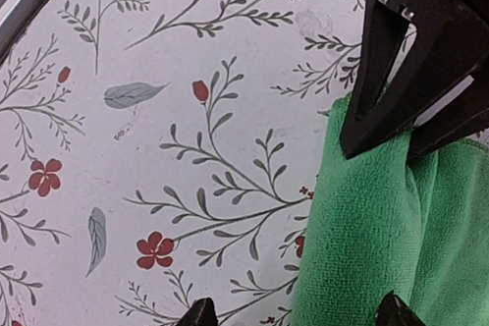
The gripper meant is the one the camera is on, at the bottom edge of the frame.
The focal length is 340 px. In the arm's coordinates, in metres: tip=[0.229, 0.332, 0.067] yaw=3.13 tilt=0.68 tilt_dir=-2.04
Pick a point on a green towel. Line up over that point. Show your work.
Green towel: at (454, 195)
Spot straight below the gripper: (254, 273)
Error right in the picture ≈ 0.108 m
Error up in the picture ≈ 0.032 m
Picture right, in the arm's axes = (cos(yaw), sin(yaw)) = (cos(3.13), sin(3.13)) = (-1.000, 0.012)
Picture up, in the arm's axes = (-sin(yaw), cos(yaw)) = (-0.012, -1.000)
Move = error right × picture right + error up × picture up = 0.108 × (-1.000, 0.012) + 0.032 × (-0.012, -1.000) = (-0.108, -0.031) m
New position = tip + move = (0.229, 0.332) + (-0.108, -0.031) = (0.121, 0.301) m
Distance to move = √((-0.108)² + (-0.031)²) = 0.112 m
Lined up before moving (within 0.02 m)? 0.112 ≥ 0.02, so no
